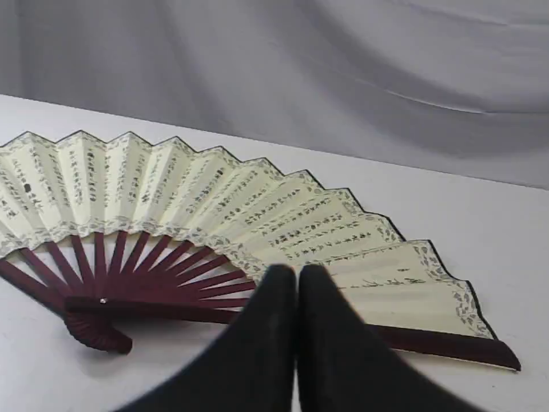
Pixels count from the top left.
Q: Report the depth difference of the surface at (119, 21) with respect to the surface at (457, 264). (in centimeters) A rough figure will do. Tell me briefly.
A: 78 centimeters behind.
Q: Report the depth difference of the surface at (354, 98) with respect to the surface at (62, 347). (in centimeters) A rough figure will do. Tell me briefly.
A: 99 centimeters behind.
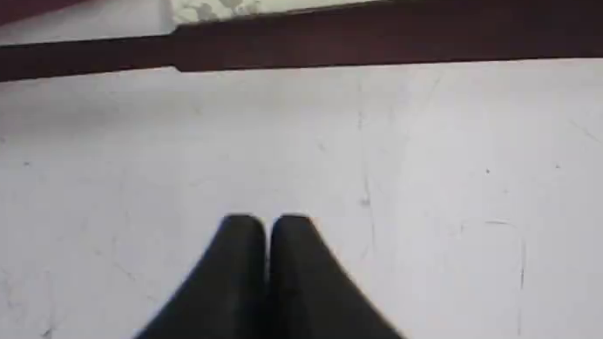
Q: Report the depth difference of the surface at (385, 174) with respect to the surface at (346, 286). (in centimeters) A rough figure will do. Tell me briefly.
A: 14 centimeters behind.
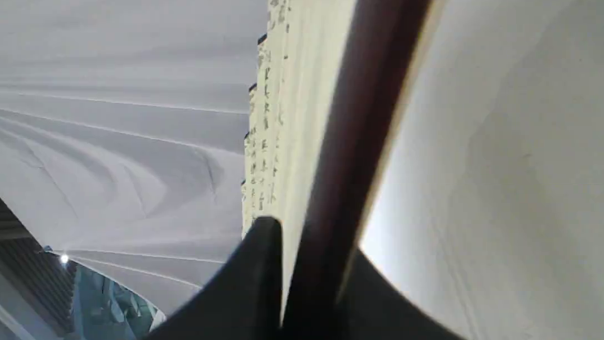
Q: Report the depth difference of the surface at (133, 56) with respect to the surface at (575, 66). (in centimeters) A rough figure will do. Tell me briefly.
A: 105 centimeters behind.
